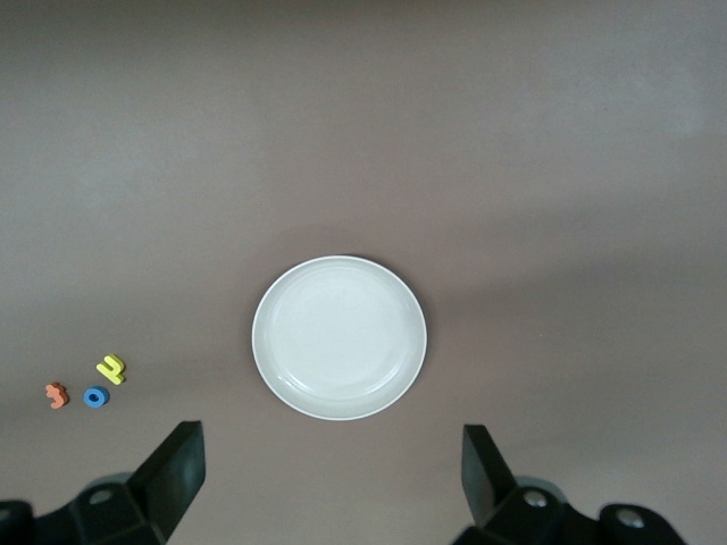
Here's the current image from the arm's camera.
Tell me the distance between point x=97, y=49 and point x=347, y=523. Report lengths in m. It's about 0.633 m.
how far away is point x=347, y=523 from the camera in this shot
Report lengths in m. 0.578 m.
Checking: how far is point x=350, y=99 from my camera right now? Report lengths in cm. 46.9 cm, roughly.
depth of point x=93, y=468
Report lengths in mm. I'd estimate 555 mm.
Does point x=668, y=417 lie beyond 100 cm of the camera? No.
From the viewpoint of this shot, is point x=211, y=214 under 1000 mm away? Yes.
